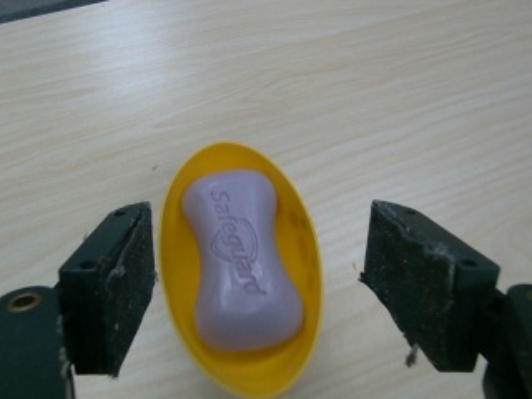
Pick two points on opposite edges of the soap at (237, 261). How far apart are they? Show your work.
Actual size ≈ 8.6 cm
Opposite edges: (220, 173), (255, 348)
Size in pixels = √((255 − 220)² + (348 − 173)²) = 178 px
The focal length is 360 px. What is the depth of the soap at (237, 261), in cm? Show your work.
Distance from the camera = focal length × actual size / size in pixels = 360 × 8.6 / 178 = 17.4 cm
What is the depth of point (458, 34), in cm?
32.6
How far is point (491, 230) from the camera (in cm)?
23.8
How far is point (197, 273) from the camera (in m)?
0.177
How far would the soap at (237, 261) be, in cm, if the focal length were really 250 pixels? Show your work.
Distance from the camera = focal length × actual size / size in pixels = 250 × 8.6 / 178 = 12.1 cm
